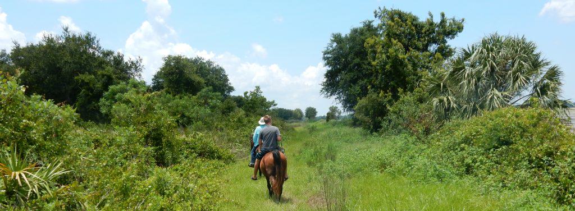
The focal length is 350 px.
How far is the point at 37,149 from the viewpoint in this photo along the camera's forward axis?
6.41 m

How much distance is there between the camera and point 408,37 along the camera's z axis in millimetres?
22406

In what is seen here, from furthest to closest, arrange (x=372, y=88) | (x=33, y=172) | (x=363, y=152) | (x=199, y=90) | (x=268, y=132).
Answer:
(x=199, y=90), (x=372, y=88), (x=363, y=152), (x=268, y=132), (x=33, y=172)

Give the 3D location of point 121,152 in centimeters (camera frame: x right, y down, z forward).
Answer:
(-416, 117, 873)

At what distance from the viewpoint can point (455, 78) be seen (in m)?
14.9

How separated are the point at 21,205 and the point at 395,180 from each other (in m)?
7.15

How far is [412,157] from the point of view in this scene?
10242 millimetres

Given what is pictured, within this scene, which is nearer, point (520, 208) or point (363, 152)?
point (520, 208)

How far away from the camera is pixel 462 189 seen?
688cm

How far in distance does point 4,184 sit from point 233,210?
355 centimetres

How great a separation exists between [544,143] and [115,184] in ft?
27.4

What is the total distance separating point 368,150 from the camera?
1291cm

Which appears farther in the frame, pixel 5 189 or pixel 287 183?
pixel 287 183

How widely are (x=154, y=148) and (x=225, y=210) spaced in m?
4.88

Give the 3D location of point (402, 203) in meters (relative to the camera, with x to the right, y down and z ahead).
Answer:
(2.00, 1.71, 6.07)

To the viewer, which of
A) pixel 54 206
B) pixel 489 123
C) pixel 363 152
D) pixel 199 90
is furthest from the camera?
pixel 199 90

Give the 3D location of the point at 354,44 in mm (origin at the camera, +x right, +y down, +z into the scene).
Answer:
(6007, -5500, 31562)

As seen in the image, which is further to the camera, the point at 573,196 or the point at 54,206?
the point at 573,196

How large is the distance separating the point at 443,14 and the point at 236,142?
15061mm

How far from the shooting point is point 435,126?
567 inches

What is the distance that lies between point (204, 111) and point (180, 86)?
8.98 metres

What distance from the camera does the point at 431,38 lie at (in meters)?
22.2

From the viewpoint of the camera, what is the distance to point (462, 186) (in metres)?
7.16
